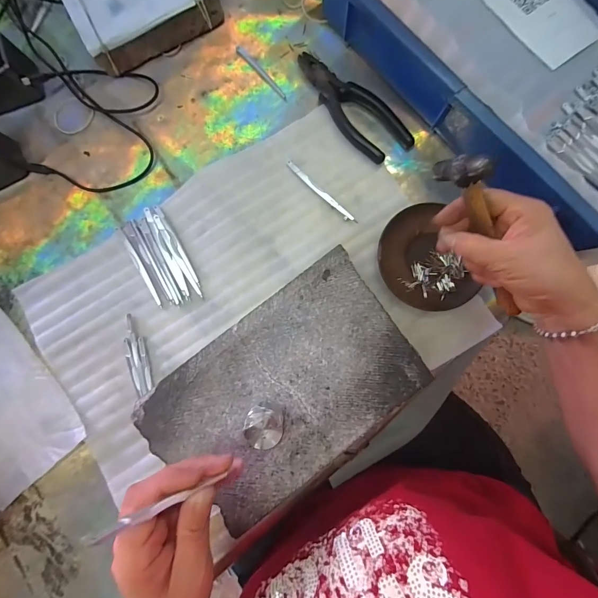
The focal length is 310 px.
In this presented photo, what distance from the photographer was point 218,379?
296 mm

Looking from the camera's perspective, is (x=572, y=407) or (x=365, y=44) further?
(x=365, y=44)

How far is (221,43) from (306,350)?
0.386m

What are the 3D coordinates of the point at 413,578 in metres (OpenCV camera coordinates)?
(0.073, 0.175, 0.211)

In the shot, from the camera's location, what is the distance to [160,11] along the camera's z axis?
337 millimetres

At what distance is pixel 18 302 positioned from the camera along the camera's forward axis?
364 millimetres

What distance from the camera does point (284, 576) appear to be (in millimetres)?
249

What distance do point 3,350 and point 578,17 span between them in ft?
2.556

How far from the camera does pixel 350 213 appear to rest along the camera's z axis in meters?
0.352

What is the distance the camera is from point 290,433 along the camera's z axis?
0.293 metres

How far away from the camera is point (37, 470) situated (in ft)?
1.152

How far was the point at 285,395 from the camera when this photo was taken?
29.4cm

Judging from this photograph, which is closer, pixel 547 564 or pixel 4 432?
pixel 547 564

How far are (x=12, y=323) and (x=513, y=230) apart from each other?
1.682ft

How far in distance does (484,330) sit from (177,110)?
44.0 cm

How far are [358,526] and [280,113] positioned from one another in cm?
41.8

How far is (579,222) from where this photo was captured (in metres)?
0.274

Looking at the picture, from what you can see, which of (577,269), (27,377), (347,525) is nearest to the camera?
(577,269)

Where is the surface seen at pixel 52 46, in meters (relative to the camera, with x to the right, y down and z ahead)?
(-0.302, -0.310, 0.370)

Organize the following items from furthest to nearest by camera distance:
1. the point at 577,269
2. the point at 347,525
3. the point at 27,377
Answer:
the point at 27,377
the point at 347,525
the point at 577,269

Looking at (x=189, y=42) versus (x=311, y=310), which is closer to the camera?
(x=311, y=310)

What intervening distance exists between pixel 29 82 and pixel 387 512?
568 mm

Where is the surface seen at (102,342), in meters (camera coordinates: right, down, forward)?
(-0.218, 0.046, 0.357)
